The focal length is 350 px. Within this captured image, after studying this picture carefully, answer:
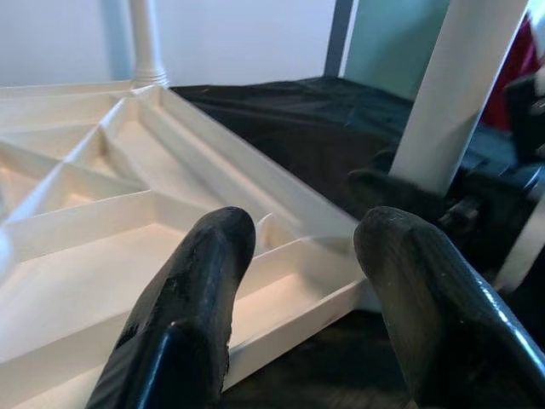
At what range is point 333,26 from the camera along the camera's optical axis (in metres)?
0.919

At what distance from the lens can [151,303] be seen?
6.1 centimetres

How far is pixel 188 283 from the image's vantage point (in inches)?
2.52

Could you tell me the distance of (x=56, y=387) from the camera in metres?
0.153

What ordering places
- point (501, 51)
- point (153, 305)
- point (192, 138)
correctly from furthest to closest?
1. point (192, 138)
2. point (501, 51)
3. point (153, 305)

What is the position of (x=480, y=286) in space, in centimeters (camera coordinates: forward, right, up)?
(6.1, 3.6, -1.5)

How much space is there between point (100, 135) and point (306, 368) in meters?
0.304

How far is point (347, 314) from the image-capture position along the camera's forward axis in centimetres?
22.1

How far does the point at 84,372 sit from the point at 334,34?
37.76 inches

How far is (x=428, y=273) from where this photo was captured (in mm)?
66

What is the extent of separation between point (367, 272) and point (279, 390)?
116mm

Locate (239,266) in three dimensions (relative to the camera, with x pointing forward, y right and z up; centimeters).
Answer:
(8.7, -0.9, -1.6)

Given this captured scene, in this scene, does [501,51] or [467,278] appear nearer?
[467,278]

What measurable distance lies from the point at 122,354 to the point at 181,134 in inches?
14.32

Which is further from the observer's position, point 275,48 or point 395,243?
point 275,48

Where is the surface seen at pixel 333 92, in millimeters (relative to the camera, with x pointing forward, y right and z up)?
(800, 130, 256)

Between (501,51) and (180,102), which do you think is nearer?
(501,51)

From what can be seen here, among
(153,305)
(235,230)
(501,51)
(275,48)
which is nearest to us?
(153,305)

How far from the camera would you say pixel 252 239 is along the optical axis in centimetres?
10.2

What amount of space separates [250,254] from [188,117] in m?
0.375

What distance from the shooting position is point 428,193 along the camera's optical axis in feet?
0.678

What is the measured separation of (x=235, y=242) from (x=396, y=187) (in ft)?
0.509

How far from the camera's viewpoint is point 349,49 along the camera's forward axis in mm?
983
